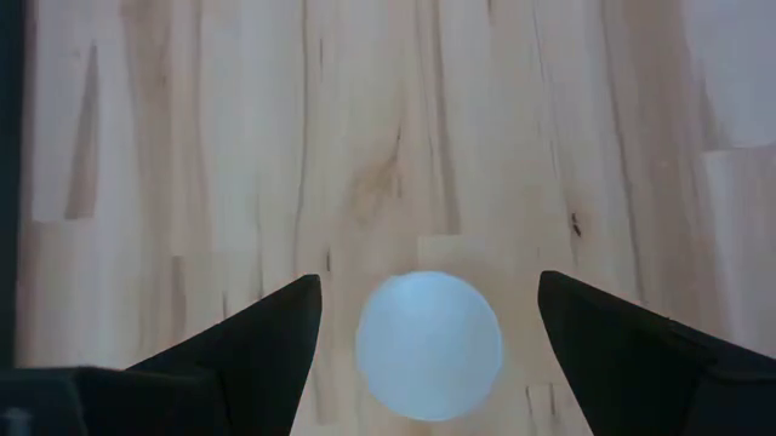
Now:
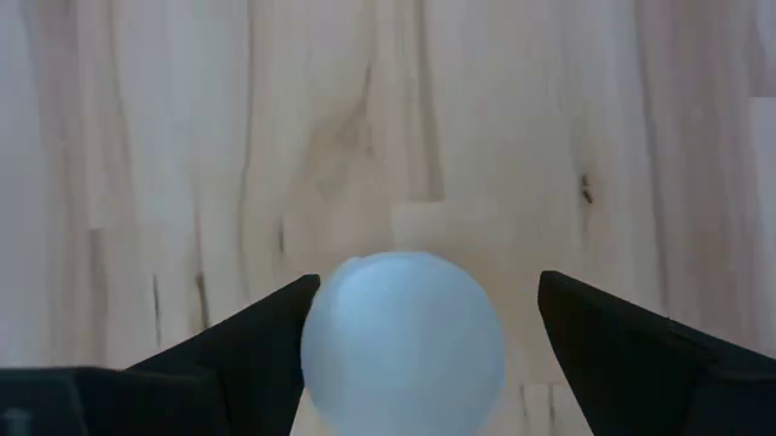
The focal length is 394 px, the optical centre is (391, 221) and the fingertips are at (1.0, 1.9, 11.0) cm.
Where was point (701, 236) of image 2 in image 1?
[671, 260]
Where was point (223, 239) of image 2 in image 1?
[281, 262]
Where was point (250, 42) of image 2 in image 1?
[304, 108]
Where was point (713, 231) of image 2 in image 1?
[679, 255]
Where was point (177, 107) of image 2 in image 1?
[245, 158]
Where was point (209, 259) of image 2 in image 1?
[268, 278]
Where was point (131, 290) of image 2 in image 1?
[204, 304]
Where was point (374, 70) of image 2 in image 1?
[403, 129]
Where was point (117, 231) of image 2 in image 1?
[194, 257]
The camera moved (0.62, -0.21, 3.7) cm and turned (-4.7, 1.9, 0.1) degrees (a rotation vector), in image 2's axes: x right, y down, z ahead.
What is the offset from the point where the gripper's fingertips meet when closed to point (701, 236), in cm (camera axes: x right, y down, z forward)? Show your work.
In image 1: (671, 260)
Lens distortion: small
Corrected for the turn = (671, 260) rotated by (4.7, -1.9, -0.1) degrees = (651, 227)
Shift in x = 651 - 701 = -50 px
Pixels from centre = 651 - 391 = 260 px
Depth = (focal length × move right - pixels from centre × move ahead) / shift = (394 × 0.62 - 260 × 3.7) / (-50) = (244.28 - 962) / (-50) = -717.72 / (-50) = 14.4 cm
Right of the camera ≈ 11.5 cm
Down from the camera ≈ 0.6 cm
Offset = (right, down, depth) - fingertips = (11.5, 0.6, 14.4) - (1.0, 1.9, 11.0) = (10.5, -1.3, 3.4) cm
Between the fingers? no
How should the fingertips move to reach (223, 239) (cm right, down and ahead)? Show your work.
In image 1: (281, 262)
Lens distortion: small
Corrected for the turn = (281, 262) rotated by (4.7, -1.9, -0.1) degrees = (267, 230)
Shift in x = 267 - 223 = 44 px
Pixels from centre = 267 - 391 = -124 px
Depth = (focal length × move right - pixels from centre × move ahead) / shift = (394 × 0.62 - (-124) × 3.7) / 44 = (244.28 - (-458.8)) / 44 = 703.08 / 44 = 16.0 cm
Right of the camera = (x - centre x) × depth / focal length = (223 - 391) × 16.0 / 394 = -6.8 cm
Down from the camera = (y - centre y) × depth / focal length = (239 - 221) × 16.0 / 394 = 0.7 cm
Offset = (right, down, depth) - fingertips = (-6.8, 0.7, 16.0) - (1.0, 1.9, 11.0) = (-7.8, -1.2, 5.0) cm
Between the fingers? no
